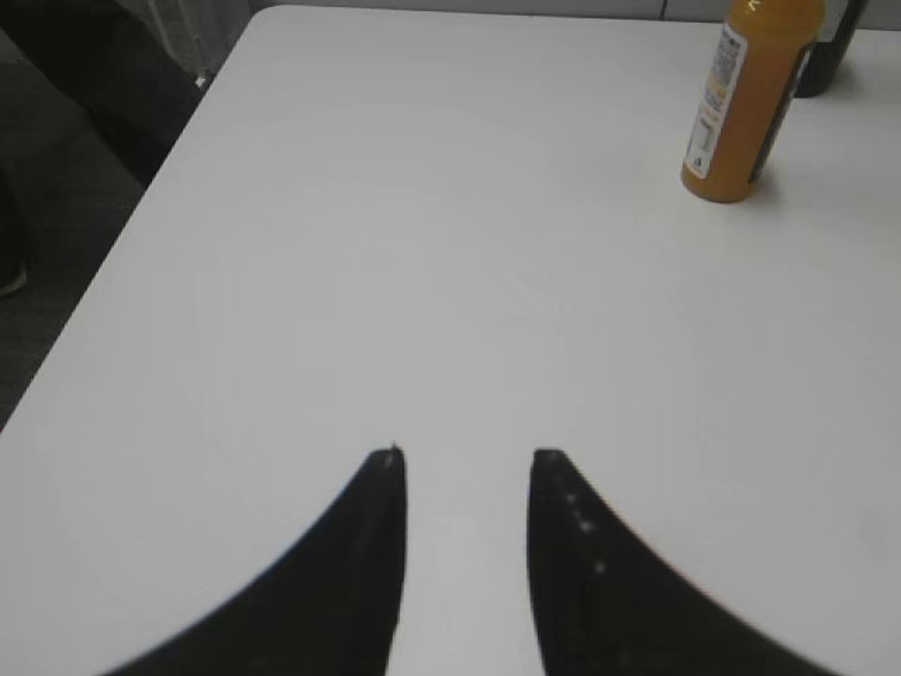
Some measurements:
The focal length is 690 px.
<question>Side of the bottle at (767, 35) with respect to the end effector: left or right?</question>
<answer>right</answer>
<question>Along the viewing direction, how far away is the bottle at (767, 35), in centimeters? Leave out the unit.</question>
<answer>40.5</answer>
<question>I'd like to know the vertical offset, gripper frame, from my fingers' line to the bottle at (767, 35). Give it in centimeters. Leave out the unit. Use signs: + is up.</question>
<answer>8.5</answer>
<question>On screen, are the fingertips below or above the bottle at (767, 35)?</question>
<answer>below</answer>
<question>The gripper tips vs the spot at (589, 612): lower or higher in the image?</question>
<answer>higher</answer>
